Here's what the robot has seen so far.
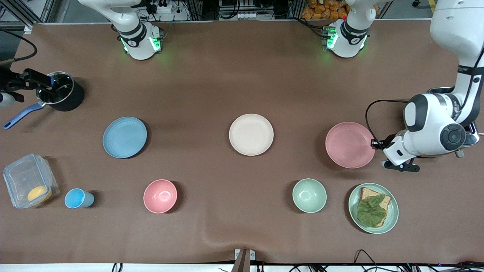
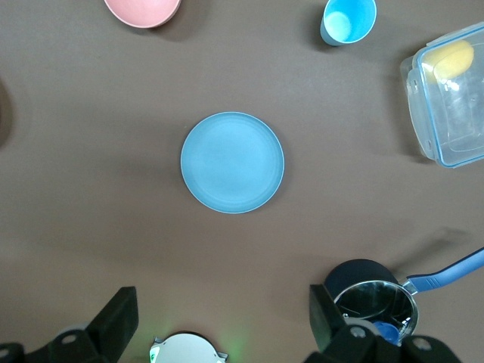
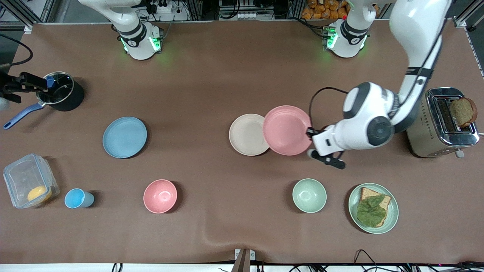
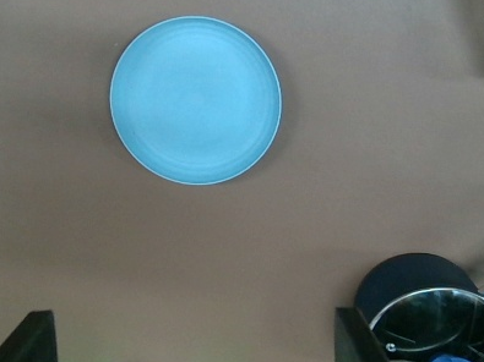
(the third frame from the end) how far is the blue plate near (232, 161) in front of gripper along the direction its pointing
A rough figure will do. 17 inches
